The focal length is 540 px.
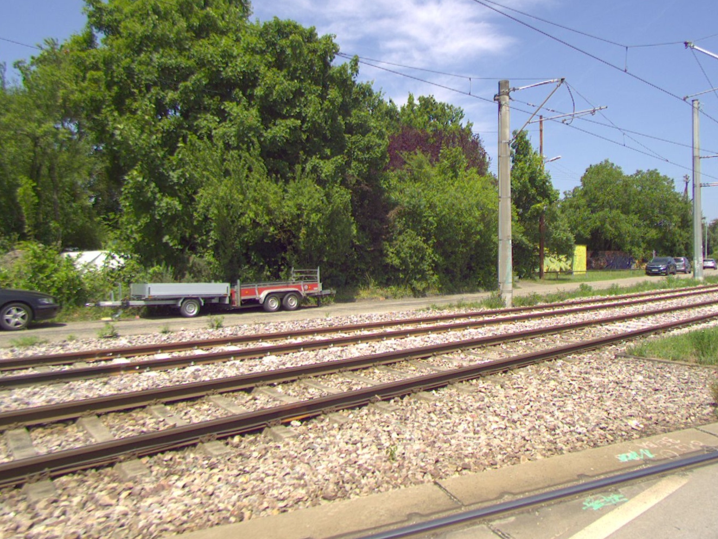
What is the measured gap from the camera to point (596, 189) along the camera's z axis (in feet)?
212

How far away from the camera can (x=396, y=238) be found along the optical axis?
2314 cm

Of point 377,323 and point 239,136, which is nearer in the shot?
point 377,323

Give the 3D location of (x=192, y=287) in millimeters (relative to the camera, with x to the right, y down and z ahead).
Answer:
(-4631, 480, 15281)

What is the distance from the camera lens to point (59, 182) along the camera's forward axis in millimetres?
19464

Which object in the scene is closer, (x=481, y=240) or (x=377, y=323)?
(x=377, y=323)

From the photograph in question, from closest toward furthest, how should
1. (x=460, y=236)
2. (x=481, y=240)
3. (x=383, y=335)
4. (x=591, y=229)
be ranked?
1. (x=383, y=335)
2. (x=460, y=236)
3. (x=481, y=240)
4. (x=591, y=229)

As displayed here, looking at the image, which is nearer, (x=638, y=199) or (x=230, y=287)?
(x=230, y=287)

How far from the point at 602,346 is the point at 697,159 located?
96.2 ft

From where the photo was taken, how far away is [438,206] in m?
23.2

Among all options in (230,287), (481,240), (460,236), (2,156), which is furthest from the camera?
(481,240)

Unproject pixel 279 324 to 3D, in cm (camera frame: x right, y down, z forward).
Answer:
(-180, 120, 1238)

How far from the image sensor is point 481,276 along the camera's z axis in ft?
89.1

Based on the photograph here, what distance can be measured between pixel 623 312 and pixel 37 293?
15509 mm

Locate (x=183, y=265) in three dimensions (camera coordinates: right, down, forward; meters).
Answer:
(-5.56, -0.12, 17.36)

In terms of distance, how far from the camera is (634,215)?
205 ft

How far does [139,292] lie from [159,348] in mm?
5998

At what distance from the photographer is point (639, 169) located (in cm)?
6959

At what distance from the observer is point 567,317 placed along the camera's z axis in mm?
14488

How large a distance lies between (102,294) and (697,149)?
33496 millimetres

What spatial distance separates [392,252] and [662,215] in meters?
53.1

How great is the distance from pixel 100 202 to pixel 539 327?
23.7 m

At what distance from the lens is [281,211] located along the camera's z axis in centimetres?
1761
